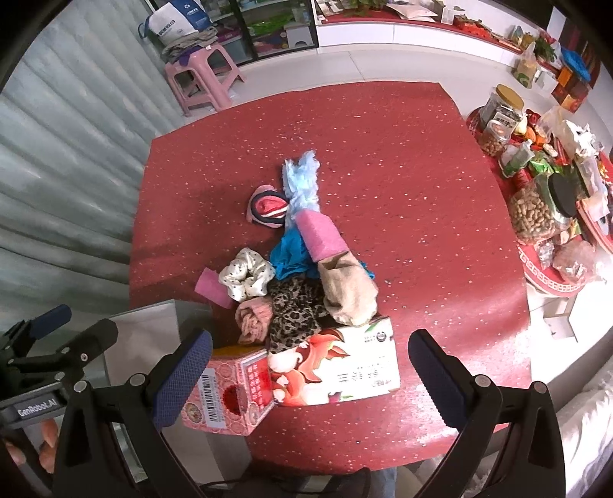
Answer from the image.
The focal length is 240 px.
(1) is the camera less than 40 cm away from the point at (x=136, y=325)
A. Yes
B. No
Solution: A.
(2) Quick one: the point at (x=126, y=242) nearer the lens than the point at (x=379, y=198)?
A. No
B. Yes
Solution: A.
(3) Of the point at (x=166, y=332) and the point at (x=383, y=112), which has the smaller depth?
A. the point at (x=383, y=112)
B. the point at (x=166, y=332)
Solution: B.
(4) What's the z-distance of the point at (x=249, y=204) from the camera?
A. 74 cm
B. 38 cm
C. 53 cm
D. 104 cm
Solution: B.
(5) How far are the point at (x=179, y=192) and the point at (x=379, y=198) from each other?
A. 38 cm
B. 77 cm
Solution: A.
